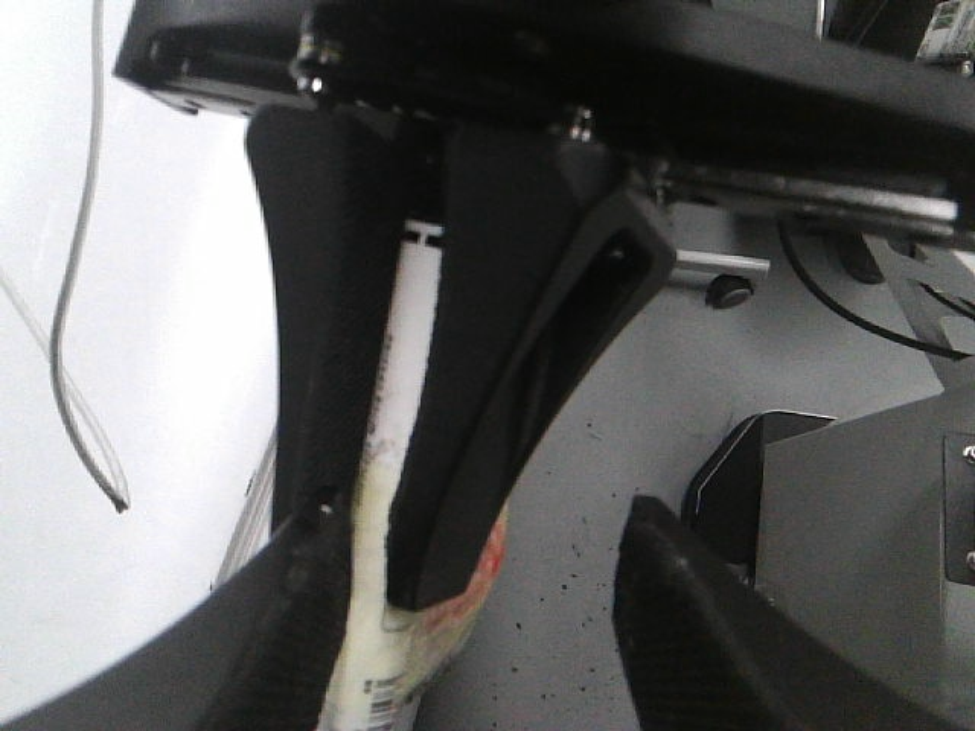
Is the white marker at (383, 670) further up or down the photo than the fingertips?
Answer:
The white marker at (383, 670) is further down in the photo.
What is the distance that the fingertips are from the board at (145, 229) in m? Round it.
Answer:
approx 0.24 m
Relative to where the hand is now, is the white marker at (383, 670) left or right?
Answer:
For the white marker at (383, 670), it's left.
